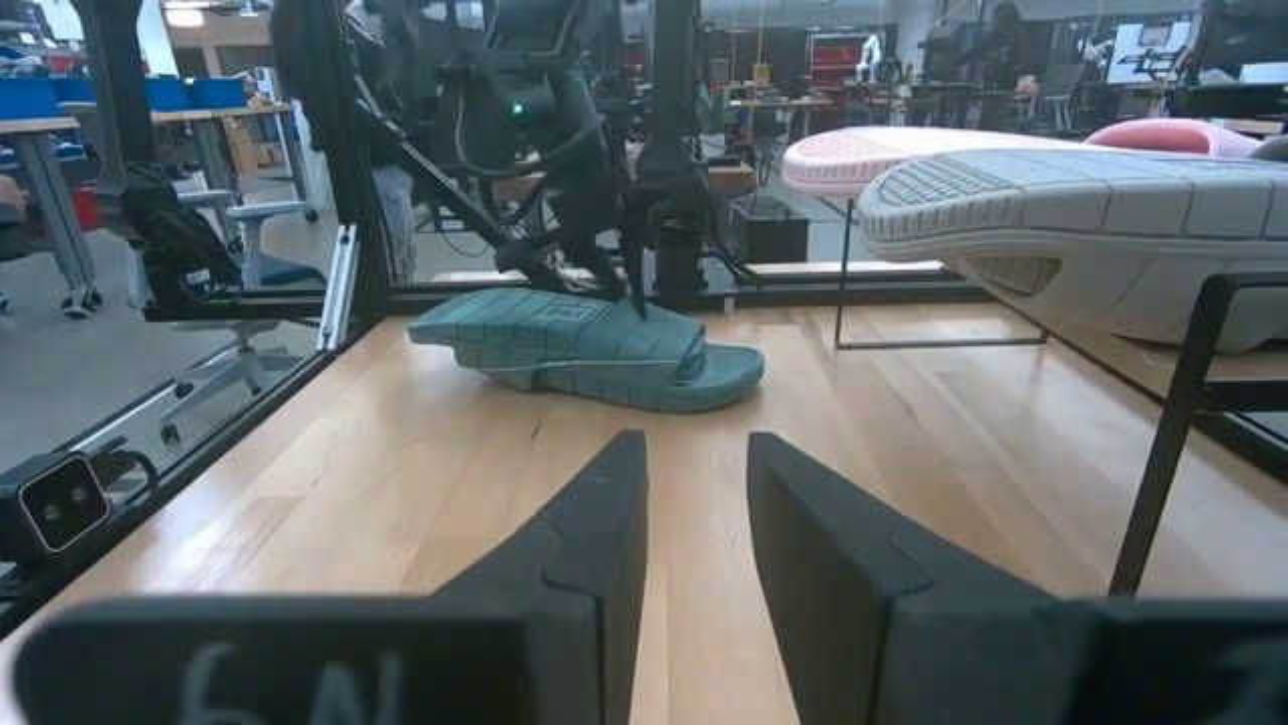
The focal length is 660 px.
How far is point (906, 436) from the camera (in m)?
0.478
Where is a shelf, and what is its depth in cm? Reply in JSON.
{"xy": [1178, 383], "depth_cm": 21.5}
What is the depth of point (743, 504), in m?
0.407
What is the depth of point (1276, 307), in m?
0.206
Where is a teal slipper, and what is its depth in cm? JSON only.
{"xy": [586, 349], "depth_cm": 52.9}
